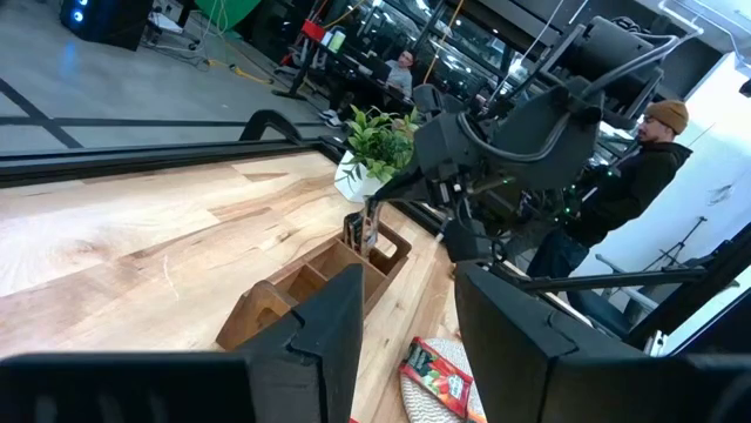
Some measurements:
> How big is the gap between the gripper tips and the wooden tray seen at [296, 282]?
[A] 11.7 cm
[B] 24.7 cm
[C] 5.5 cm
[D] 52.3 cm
B
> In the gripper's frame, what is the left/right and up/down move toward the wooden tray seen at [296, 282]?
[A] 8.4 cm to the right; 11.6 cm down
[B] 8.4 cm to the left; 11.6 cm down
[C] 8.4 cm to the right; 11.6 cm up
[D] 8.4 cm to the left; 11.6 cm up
B
